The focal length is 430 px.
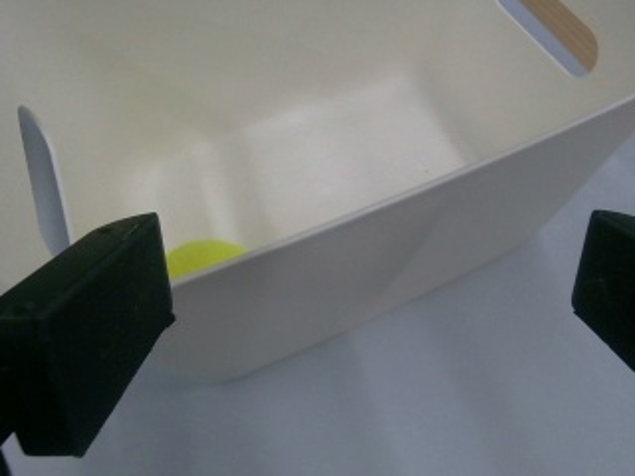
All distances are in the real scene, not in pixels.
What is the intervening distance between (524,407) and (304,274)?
0.542 ft

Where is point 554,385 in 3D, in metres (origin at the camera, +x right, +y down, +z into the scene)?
(0.130, 0.081, 0.228)

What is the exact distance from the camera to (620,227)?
0.08 m

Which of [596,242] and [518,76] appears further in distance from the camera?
[518,76]

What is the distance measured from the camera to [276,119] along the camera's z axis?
1.026 ft

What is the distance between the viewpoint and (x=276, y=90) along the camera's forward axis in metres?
0.30

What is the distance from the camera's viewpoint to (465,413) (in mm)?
224

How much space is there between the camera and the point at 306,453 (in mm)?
220

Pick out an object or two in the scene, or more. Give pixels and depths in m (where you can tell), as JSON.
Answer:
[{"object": "bin", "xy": [338, 118], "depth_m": 0.319}, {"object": "yellow ball", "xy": [203, 256]}]

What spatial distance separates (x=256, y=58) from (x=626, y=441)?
30.6 cm

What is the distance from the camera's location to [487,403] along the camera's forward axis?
225 mm

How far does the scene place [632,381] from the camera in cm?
22.6

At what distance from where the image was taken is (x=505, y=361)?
23.5cm

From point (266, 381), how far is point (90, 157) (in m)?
0.16

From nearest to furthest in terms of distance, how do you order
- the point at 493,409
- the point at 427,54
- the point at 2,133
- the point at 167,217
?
the point at 2,133 < the point at 493,409 < the point at 167,217 < the point at 427,54

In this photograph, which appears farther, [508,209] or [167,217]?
[167,217]

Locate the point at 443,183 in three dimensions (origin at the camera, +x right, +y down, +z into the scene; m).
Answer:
(0.036, -0.016, 0.121)

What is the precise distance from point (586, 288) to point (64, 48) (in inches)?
9.81
